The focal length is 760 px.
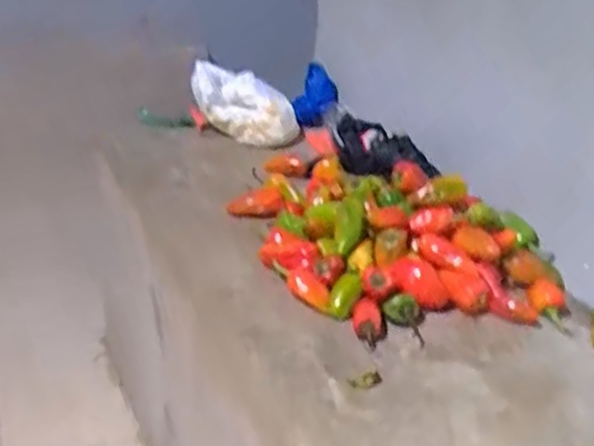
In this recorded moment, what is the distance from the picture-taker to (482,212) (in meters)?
0.951

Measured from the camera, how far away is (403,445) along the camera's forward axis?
72.0 centimetres

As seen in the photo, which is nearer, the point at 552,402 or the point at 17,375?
the point at 552,402

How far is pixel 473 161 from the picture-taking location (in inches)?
42.84

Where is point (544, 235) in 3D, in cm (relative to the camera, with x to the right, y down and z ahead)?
(32.7, 1.6, 101.8)

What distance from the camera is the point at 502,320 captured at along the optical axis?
905 millimetres

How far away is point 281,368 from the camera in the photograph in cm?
81.2

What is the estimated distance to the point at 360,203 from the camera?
965mm

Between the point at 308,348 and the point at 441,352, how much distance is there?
152 millimetres

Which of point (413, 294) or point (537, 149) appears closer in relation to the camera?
point (413, 294)

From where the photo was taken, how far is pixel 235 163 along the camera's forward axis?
1311 millimetres

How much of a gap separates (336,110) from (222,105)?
189 millimetres

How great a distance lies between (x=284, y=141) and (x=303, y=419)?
628 millimetres

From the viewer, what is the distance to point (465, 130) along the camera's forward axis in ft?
3.615

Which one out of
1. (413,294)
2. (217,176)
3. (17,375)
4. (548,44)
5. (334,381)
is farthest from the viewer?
(17,375)

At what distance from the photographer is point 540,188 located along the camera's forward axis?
1.034 m

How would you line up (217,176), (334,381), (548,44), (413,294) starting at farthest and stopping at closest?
(217,176) → (548,44) → (413,294) → (334,381)

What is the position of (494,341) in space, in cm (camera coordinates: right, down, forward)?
(22.5, 13.5, 87.9)

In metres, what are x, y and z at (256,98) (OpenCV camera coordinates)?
(-0.065, -0.200, 1.222)

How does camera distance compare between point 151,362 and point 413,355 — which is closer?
point 413,355

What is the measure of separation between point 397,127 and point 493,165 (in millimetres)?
157

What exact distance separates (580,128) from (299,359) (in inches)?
19.05

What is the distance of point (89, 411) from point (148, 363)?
379 millimetres
